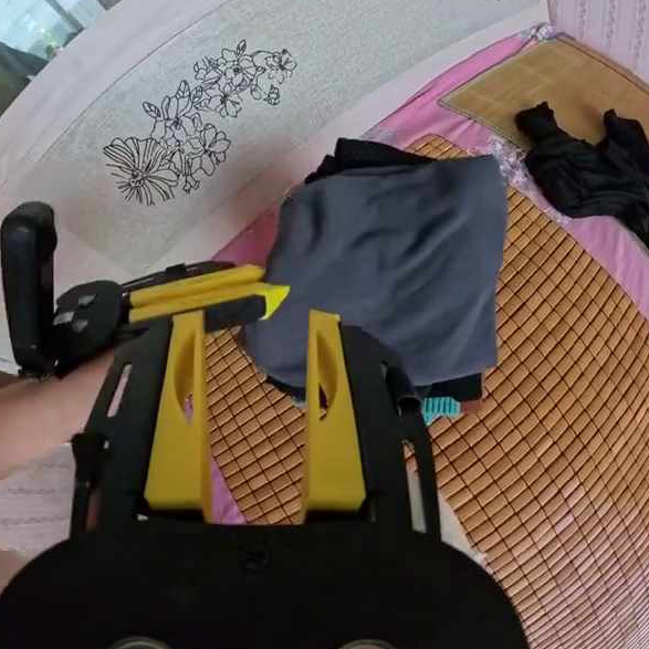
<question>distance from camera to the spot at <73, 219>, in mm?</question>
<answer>The camera is separated from the spot at <73, 219> by 390 millimeters.</answer>
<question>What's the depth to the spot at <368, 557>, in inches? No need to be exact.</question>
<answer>The spot at <368, 557> has a depth from the camera of 2 inches.</answer>
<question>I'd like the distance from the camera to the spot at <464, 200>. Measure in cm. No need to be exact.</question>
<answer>The z-distance from the camera to the spot at <464, 200> is 24 centimeters.</answer>
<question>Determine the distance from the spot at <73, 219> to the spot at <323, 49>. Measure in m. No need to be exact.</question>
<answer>A straight line from the spot at <73, 219> to the spot at <323, 49> would be 0.54 meters long.</answer>
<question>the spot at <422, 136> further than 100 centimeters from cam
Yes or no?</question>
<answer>no</answer>
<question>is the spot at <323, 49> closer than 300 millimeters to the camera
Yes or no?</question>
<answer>no</answer>
